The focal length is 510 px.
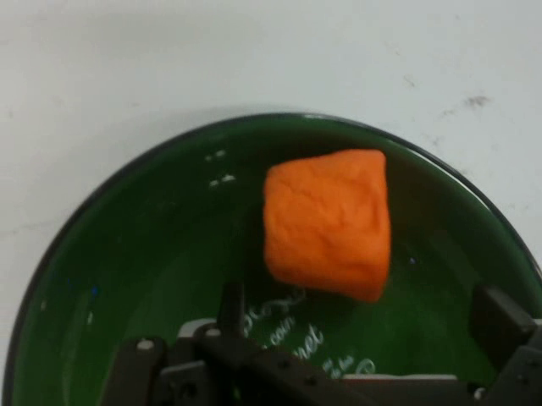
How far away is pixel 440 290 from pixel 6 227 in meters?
0.202

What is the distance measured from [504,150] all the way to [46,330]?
223 mm

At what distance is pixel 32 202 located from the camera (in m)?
0.246

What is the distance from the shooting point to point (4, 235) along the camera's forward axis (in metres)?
0.242

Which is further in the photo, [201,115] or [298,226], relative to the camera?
[201,115]

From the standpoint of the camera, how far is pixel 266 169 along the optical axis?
0.782 feet

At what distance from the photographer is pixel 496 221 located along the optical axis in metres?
0.215

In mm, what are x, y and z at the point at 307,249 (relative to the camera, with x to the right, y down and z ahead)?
(13, 17, 183)

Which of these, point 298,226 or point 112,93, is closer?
point 298,226

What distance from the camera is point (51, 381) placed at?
0.213 meters

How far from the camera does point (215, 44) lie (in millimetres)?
265

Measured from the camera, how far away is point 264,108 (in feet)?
0.840

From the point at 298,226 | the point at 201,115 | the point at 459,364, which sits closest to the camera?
the point at 298,226

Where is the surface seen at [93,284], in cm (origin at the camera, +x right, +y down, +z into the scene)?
(-7.8, 3.6, 22.6)

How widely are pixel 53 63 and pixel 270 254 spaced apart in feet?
0.531

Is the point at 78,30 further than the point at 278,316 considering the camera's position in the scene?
Yes

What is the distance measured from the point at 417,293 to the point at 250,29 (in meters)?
0.156

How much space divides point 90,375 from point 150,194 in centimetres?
8.1

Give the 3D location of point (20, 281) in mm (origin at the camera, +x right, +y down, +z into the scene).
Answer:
(-115, 36, 237)

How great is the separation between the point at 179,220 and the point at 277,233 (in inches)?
2.68

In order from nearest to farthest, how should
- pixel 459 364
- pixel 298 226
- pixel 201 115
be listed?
pixel 298 226 < pixel 459 364 < pixel 201 115

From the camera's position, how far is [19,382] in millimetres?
206

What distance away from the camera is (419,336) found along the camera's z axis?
0.746 ft
